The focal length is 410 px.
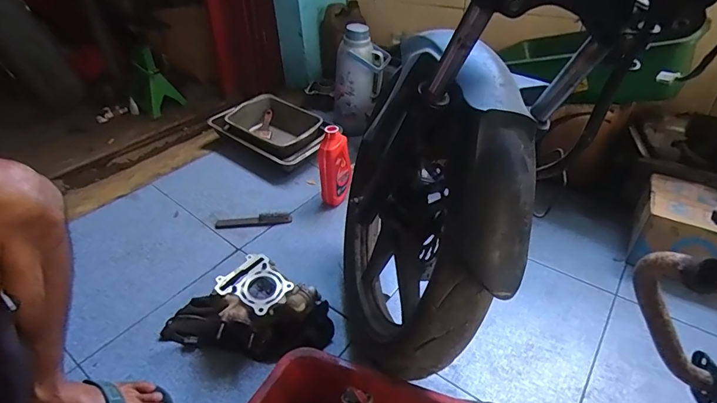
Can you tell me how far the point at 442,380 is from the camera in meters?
0.76

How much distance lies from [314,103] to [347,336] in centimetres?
105.6

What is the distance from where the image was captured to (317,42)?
5.661 ft

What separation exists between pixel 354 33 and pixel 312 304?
906 mm

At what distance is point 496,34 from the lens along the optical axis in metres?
1.35

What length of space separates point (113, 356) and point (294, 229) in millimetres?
496

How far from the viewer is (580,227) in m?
1.10

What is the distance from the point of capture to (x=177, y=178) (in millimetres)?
1301

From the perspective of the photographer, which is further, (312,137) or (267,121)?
(267,121)

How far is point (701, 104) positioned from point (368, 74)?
40.76 inches

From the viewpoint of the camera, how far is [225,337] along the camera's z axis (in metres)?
0.76

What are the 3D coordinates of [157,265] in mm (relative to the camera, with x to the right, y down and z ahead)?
(-498, 158, 1004)

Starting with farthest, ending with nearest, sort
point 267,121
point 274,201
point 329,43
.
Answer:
1. point 329,43
2. point 267,121
3. point 274,201

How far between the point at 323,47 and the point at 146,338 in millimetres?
1303

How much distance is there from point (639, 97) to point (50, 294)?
129.4cm

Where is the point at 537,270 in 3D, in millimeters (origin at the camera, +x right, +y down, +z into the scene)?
(425, 164, 963)

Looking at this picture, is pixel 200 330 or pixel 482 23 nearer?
pixel 482 23

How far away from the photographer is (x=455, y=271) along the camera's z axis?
470 mm

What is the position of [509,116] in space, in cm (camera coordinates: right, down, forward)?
(17.1, -9.6, 46.1)

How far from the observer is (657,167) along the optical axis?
1.03m

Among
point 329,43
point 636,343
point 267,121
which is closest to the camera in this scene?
point 636,343

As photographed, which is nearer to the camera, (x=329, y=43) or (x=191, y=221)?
(x=191, y=221)

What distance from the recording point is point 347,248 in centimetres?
92.6
